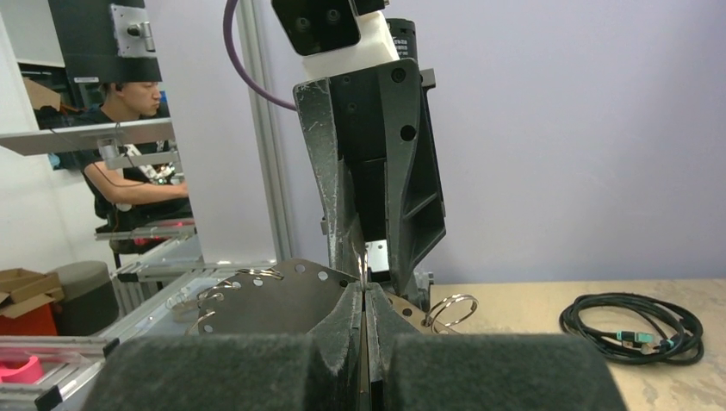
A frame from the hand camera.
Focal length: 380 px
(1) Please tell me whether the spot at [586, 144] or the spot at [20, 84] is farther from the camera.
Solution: the spot at [20, 84]
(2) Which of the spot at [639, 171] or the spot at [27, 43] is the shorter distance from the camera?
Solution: the spot at [639, 171]
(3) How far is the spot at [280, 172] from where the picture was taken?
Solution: approximately 75.6cm
